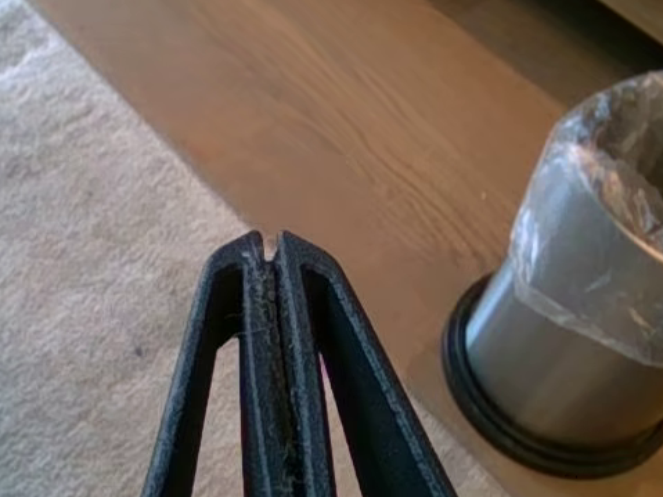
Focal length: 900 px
Operator: Estimate the camera's range to the bin at (636, 285).
Robot: 63.8 cm
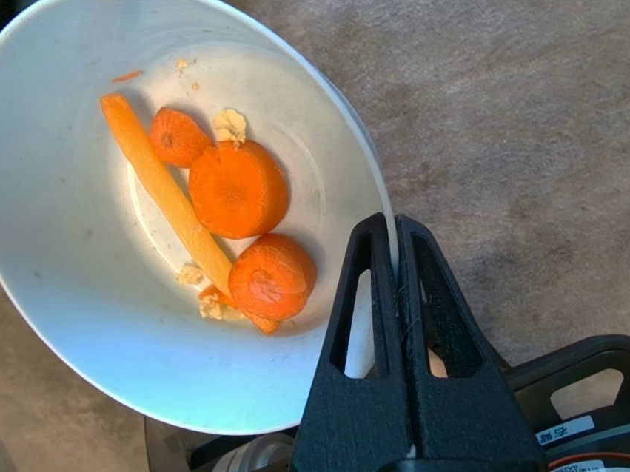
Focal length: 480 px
Operator: Estimate the camera's range to the point at (483, 263).
Robot: 72.5 cm
